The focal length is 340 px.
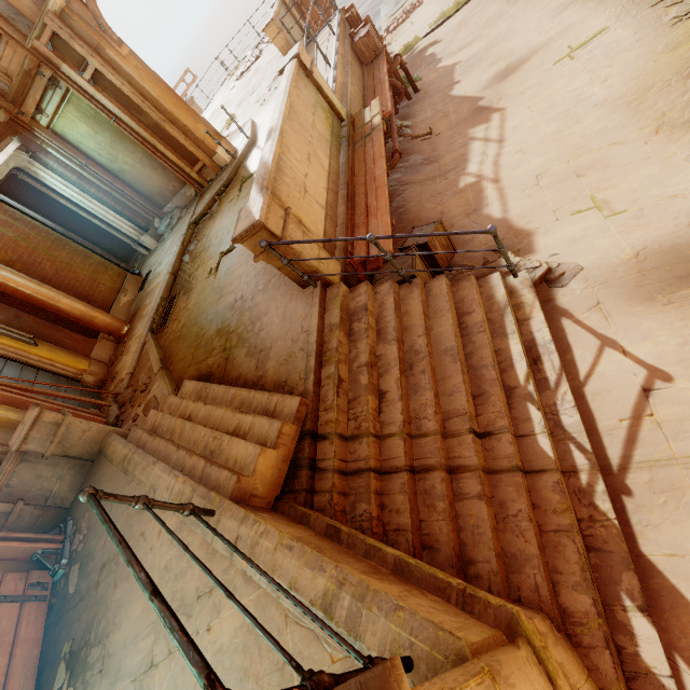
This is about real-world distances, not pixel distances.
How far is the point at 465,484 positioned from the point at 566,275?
9.64 ft

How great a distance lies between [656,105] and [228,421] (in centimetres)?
774

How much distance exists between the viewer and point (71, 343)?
27.8ft

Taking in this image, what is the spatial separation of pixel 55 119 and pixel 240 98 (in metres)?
7.92

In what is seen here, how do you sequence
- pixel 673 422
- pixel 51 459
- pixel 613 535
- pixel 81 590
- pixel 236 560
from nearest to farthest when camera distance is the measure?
pixel 236 560 < pixel 613 535 < pixel 673 422 < pixel 81 590 < pixel 51 459

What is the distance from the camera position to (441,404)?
375 centimetres

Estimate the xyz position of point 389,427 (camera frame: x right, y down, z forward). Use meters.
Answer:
(0.47, 0.87, 3.64)

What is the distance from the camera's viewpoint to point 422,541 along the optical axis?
311 cm

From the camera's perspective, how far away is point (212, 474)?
3395 mm

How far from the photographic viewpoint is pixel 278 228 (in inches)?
165

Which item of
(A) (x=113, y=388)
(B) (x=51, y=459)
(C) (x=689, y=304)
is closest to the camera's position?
(C) (x=689, y=304)

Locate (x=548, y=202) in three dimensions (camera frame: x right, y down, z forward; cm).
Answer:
(315, -222, 536)

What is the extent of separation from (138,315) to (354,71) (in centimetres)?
870

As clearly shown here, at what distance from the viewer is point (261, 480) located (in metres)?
3.34

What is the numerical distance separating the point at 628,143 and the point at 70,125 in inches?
507

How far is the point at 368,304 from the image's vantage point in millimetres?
4457

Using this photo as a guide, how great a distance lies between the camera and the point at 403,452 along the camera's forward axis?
11.2 feet

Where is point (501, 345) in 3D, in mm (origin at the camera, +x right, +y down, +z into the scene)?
(1828, 6, 4020)

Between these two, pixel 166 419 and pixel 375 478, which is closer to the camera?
pixel 375 478

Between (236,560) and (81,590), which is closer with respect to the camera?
(236,560)

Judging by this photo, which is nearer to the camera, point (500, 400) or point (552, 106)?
point (500, 400)

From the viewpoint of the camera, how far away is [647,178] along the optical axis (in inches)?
185

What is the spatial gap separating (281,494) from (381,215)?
13.9 feet
